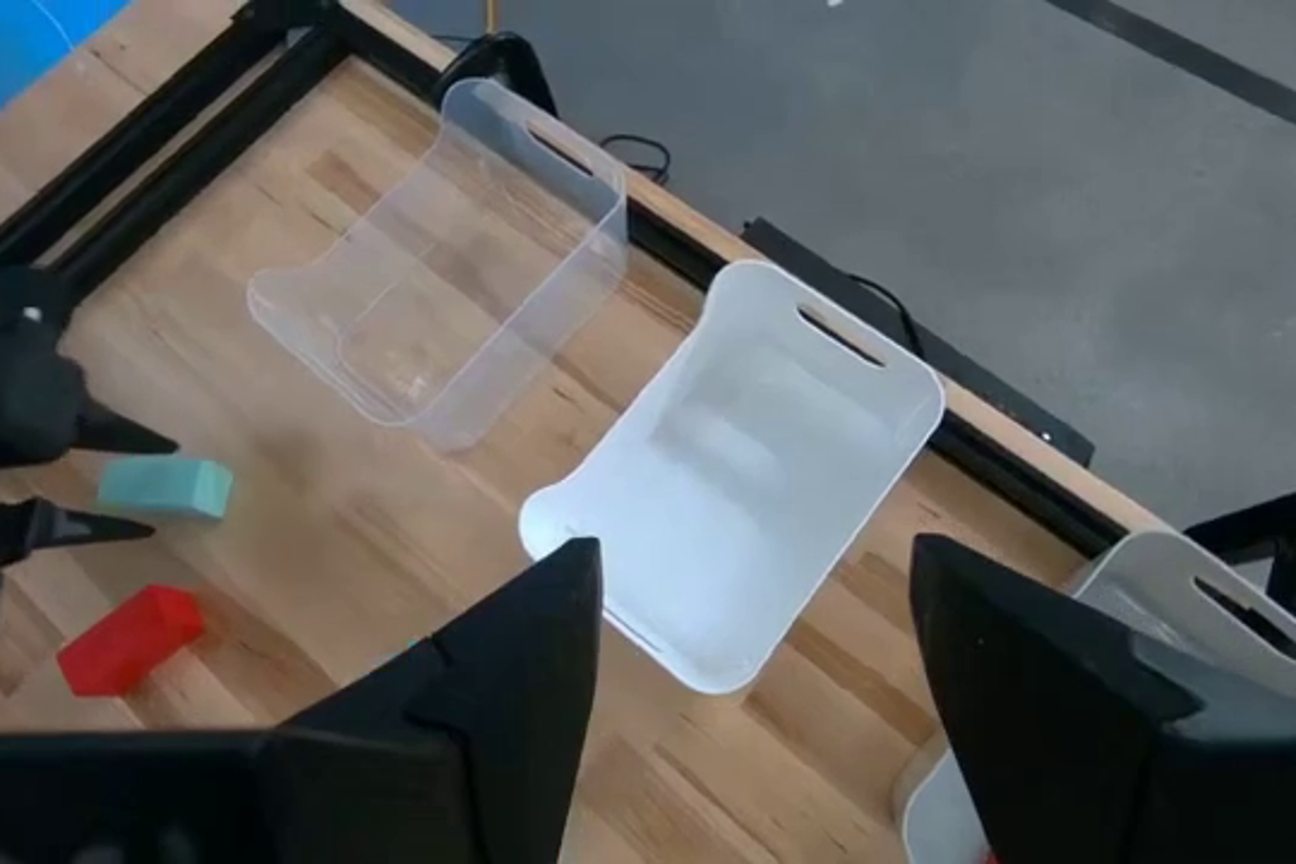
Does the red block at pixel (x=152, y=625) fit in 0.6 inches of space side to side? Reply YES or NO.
NO.
